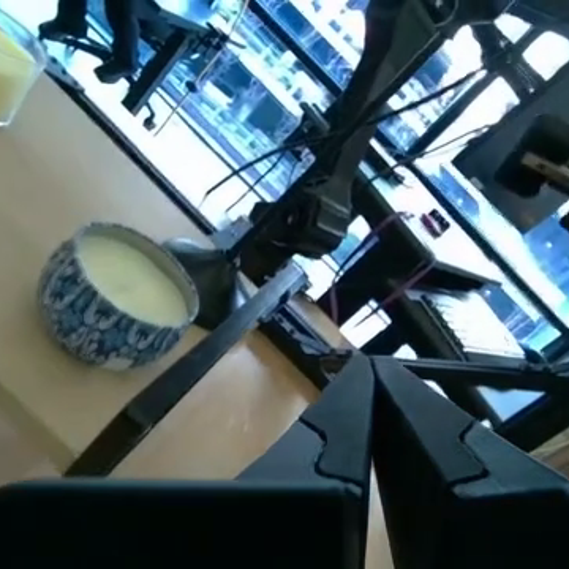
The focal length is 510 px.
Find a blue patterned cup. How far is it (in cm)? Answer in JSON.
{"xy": [105, 329], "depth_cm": 19.1}
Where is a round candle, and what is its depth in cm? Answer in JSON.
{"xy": [133, 283], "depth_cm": 21.6}
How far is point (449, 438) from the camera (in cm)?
6.9
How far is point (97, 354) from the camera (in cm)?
19.7
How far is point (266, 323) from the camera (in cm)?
62.2
